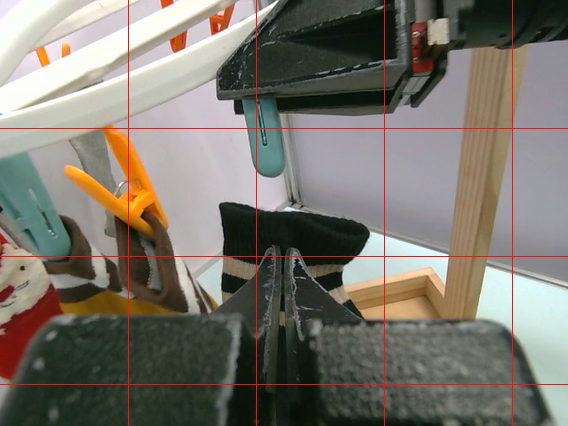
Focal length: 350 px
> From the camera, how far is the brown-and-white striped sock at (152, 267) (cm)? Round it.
The camera is 19 cm from the brown-and-white striped sock at (152, 267).
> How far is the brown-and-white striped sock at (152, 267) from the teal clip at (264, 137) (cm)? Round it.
I'd say 9 cm.
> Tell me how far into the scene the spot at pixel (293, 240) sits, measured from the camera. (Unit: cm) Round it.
That's 15 cm.
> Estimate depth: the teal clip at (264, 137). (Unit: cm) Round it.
Depth: 16 cm.
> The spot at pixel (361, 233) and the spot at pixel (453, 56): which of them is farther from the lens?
The spot at pixel (453, 56) is further.
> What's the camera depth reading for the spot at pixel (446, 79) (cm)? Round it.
It's roughly 56 cm from the lens.
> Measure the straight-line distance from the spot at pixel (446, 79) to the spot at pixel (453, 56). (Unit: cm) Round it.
They're about 4 cm apart.
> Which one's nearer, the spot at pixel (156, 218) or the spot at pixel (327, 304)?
The spot at pixel (327, 304), by the look of it.
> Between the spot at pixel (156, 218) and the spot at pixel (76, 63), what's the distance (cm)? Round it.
roughly 9 cm
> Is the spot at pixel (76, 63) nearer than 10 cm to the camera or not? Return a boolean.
False
